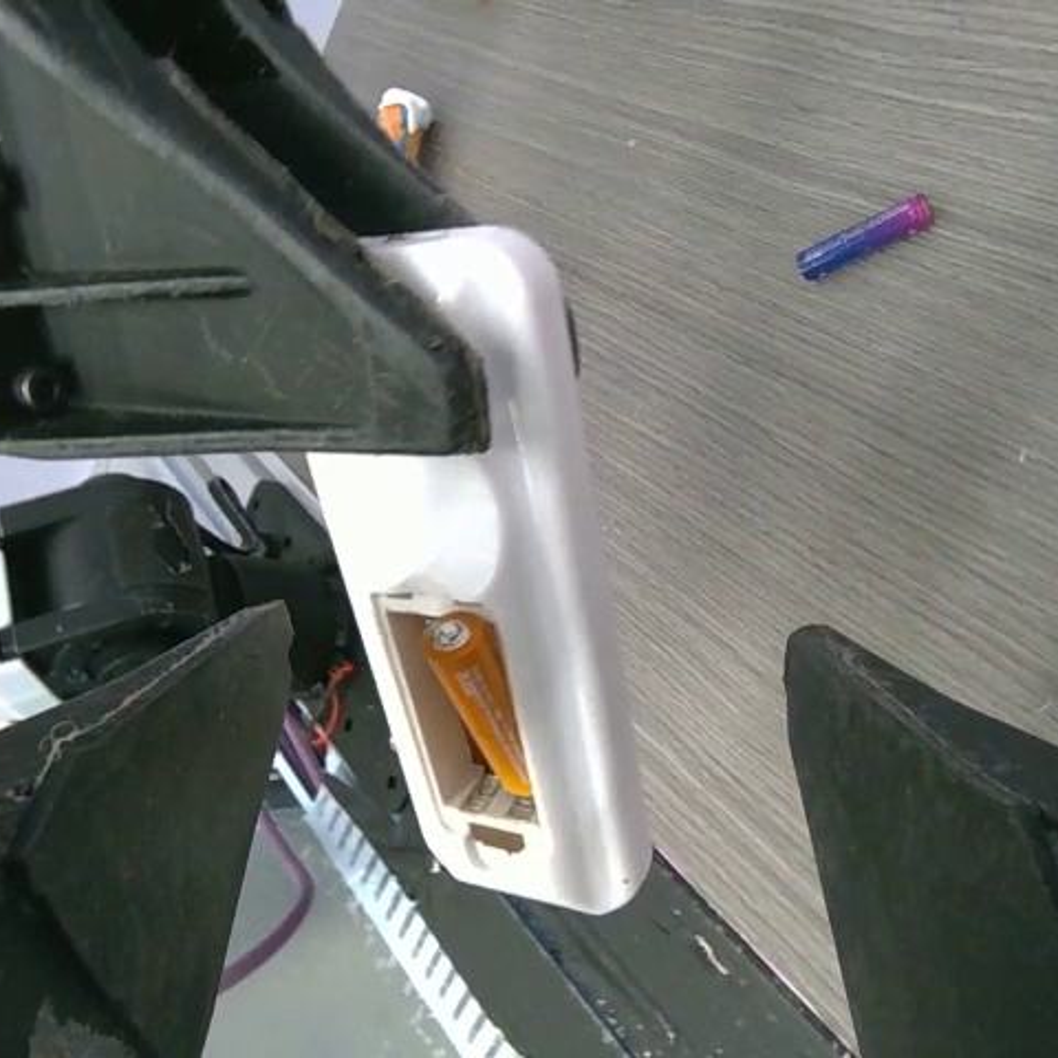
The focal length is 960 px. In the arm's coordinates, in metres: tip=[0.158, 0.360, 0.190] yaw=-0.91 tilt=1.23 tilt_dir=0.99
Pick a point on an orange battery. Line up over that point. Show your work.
Orange battery: at (459, 638)
Spot straight below the gripper: (558, 643)
Gap right in the picture ≈ -0.015 m
Gap up in the picture ≈ 0.002 m
Picture right, in the arm's axes = (cos(yaw), sin(yaw)) = (cos(-0.91), sin(-0.91)) = (0.614, -0.790)
Picture up, in the arm's axes = (-sin(yaw), cos(yaw)) = (0.790, 0.614)
Move = gap right × picture right + gap up × picture up = -0.015 × (0.614, -0.790) + 0.002 × (0.790, 0.614) = (-0.008, 0.013) m
New position = tip + move = (0.158, 0.360) + (-0.008, 0.013) = (0.150, 0.373) m
Length of the move = √((-0.008)² + 0.013²) = 0.015 m
Lined up already (within 0.02 m)? 0.015 < 0.02, so yes
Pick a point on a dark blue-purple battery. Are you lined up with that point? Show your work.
Dark blue-purple battery: at (907, 219)
Spot straight below the gripper: (558, 643)
Gap right in the picture ≈ 0.003 m
Gap up in the picture ≈ 0.144 m
Picture right, in the arm's axes = (cos(yaw), sin(yaw)) = (cos(-0.91), sin(-0.91)) = (0.614, -0.790)
Picture up, in the arm's axes = (-sin(yaw), cos(yaw)) = (0.790, 0.614)
Move = gap right × picture right + gap up × picture up = 0.003 × (0.614, -0.790) + 0.144 × (0.790, 0.614) = (0.116, 0.086) m
New position = tip + move = (0.158, 0.360) + (0.116, 0.086) = (0.274, 0.446) m
Length of the move = √(0.116² + 0.086²) = 0.144 m
Lined up (within 0.02 m)? 0.144 ≥ 0.02, so no
